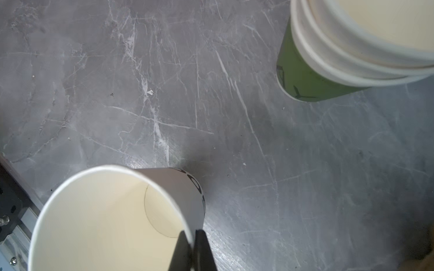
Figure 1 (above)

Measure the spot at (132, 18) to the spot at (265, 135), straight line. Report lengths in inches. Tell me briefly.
Estimated: 8.5 inches.

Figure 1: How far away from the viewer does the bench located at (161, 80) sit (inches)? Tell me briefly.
9.2 inches from the camera.

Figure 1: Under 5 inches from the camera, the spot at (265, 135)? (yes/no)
No.

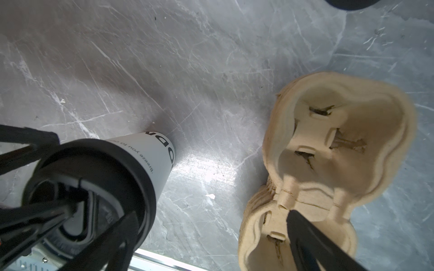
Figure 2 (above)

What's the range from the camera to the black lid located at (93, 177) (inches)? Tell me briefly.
Roughly 3.6 inches from the viewpoint.

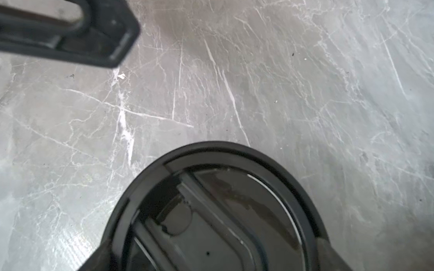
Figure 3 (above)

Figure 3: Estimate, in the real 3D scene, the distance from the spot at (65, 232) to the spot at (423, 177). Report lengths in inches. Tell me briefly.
11.4 inches

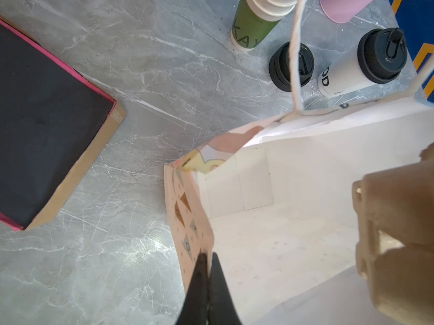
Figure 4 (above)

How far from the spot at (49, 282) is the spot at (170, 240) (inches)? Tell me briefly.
Roughly 7.6 inches.

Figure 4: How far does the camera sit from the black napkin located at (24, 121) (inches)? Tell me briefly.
It's roughly 9.6 inches from the lens.

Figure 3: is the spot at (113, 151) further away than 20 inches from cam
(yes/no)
No.

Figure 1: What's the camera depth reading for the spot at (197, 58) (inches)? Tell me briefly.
Estimated at 9.1 inches.

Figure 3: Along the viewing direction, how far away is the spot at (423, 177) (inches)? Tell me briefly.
Roughly 8.4 inches.

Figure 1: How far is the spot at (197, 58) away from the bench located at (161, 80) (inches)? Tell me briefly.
Around 2.0 inches.

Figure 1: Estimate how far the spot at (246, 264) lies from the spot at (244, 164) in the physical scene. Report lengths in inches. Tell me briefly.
Around 3.9 inches.

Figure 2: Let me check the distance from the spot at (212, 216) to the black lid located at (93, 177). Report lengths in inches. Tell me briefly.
That's roughly 7.1 inches.

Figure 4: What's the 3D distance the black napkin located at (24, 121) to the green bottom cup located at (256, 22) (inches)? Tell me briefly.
Straight line: 14.9 inches.

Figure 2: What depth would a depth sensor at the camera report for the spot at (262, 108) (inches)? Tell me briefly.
7.6 inches or so.

